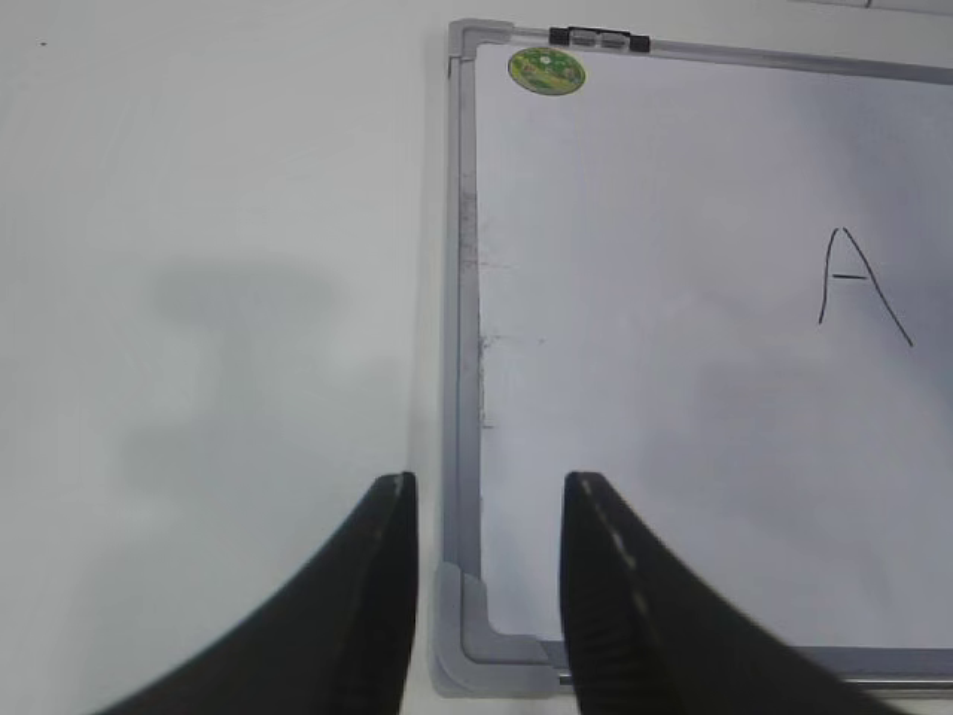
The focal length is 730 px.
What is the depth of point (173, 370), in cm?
32.5
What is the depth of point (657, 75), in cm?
48.7
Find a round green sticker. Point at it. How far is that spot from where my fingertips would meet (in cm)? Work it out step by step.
Where the fingertips would meet: at (490, 525), depth ≈ 12.0 cm
Round green sticker: at (544, 70), depth ≈ 47.7 cm
Ahead = object depth - fingertip depth = 47.7 - 12.0 = 35.7 cm
Right of the fingertips ≈ 4.1 cm
Down from the fingertips ≈ -20.1 cm
Total distance = sqrt(ahead^2 + right^2 + down^2) = sqrt(35.7^2 + 4.1^2 + (-20.1)^2) = 41.2 cm
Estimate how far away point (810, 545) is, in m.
0.30
